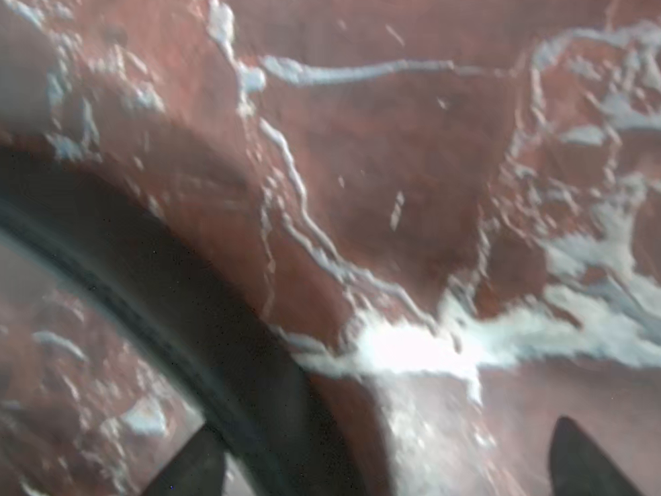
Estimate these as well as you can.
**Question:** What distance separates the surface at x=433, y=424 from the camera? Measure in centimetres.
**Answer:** 12.3 cm.

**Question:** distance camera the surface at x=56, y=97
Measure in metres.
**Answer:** 0.128 m.

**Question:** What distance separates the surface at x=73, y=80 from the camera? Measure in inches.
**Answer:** 4.9 in.

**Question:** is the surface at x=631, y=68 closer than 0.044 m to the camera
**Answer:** No.

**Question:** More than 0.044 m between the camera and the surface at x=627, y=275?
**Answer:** Yes.

